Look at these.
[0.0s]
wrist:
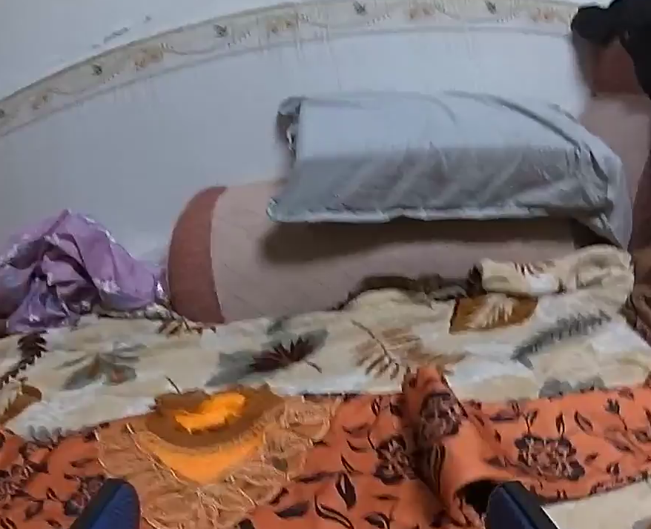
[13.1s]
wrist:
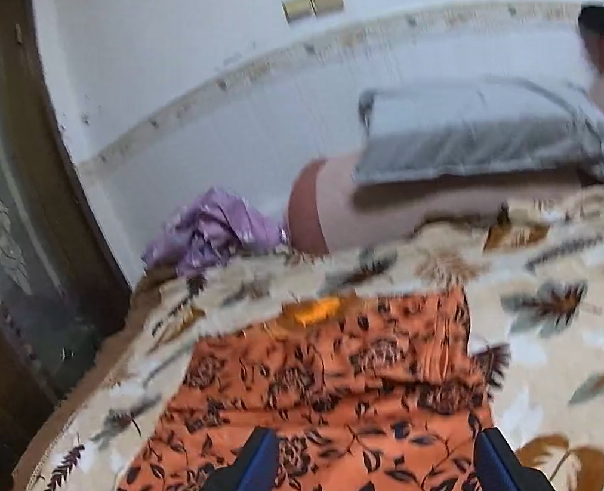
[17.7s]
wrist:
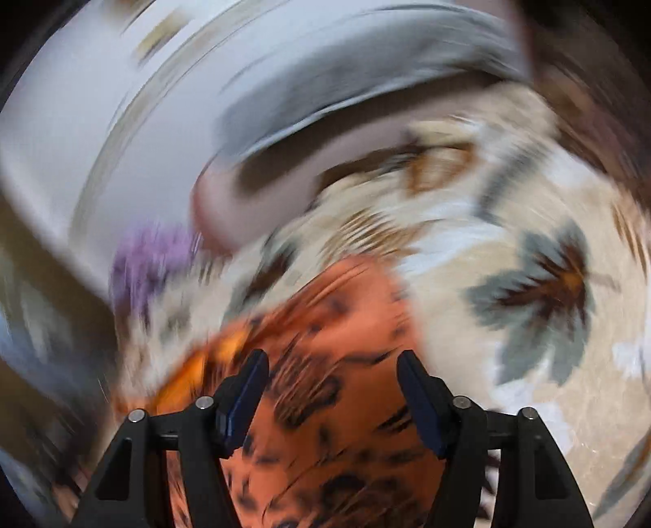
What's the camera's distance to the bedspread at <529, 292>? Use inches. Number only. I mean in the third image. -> 6.0
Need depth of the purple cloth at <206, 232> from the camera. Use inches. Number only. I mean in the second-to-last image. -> 36.9
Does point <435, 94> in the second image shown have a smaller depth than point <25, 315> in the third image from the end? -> No.
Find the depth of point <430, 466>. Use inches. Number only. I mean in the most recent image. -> 4.5
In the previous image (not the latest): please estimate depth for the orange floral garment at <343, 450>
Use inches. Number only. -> 12.9
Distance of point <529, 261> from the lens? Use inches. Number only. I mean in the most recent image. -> 6.5
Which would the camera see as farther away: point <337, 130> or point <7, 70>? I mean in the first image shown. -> point <7, 70>
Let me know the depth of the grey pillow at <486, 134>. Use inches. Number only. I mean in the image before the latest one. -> 26.5
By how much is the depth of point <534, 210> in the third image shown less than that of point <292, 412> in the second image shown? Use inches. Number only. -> 9.8
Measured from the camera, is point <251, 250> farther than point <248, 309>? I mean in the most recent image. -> Yes.
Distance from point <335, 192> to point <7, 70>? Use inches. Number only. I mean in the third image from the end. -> 37.5
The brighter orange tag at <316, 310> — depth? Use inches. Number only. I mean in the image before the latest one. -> 25.2
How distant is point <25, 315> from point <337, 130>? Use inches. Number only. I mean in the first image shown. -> 25.5
